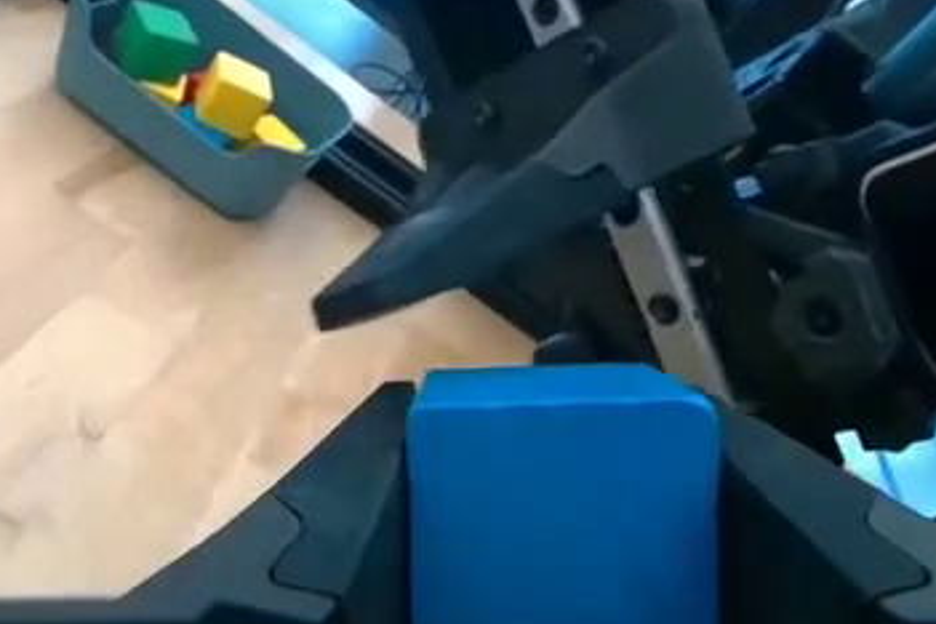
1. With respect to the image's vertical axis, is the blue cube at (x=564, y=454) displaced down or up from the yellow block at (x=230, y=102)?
down
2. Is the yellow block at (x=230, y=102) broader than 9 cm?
no
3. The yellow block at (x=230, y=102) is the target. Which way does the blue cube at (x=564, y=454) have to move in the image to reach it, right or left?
left
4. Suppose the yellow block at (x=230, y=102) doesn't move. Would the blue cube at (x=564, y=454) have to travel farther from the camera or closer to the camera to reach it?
farther
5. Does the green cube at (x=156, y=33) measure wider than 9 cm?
no
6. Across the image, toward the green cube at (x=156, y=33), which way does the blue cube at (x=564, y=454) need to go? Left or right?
left
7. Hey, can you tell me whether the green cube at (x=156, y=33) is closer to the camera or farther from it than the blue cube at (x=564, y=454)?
farther
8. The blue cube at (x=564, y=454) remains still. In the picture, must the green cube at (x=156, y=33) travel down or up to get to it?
down
